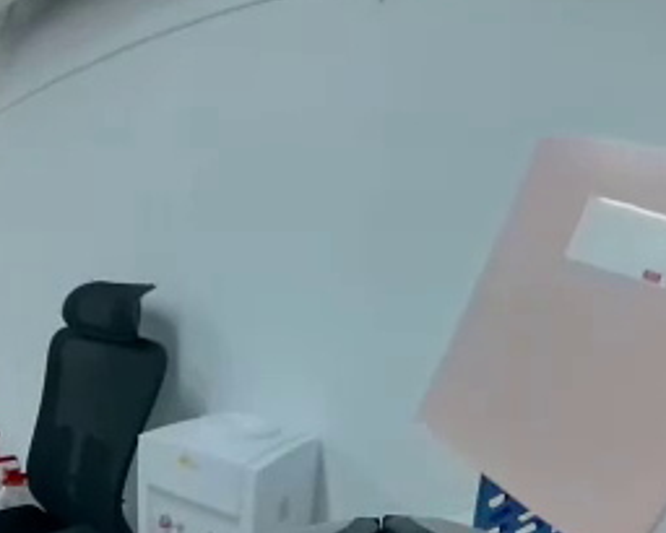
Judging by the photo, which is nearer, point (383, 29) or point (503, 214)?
point (503, 214)

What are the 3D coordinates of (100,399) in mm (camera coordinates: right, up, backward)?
(-642, -343, -973)

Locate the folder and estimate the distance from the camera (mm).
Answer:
[591, 347], 254 mm

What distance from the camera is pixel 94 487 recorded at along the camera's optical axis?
2.912 ft

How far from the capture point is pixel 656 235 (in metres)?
0.243

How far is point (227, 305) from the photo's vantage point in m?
1.087

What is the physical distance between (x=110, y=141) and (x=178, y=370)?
0.952 m

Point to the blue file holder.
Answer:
(539, 531)

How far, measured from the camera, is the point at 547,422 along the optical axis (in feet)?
0.849

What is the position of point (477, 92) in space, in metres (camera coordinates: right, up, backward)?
(0.347, 0.442, -0.911)

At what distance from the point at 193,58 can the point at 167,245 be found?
691mm

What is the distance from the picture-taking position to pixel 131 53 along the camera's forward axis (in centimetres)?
152.9

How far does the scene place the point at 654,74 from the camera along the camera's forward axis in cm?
74.1

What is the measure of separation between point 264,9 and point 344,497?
152.3 centimetres

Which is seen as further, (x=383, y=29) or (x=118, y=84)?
(x=118, y=84)

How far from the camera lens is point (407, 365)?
86.1 cm

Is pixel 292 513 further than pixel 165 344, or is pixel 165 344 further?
pixel 165 344

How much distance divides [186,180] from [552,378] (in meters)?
1.212

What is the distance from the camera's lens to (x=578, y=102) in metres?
0.807
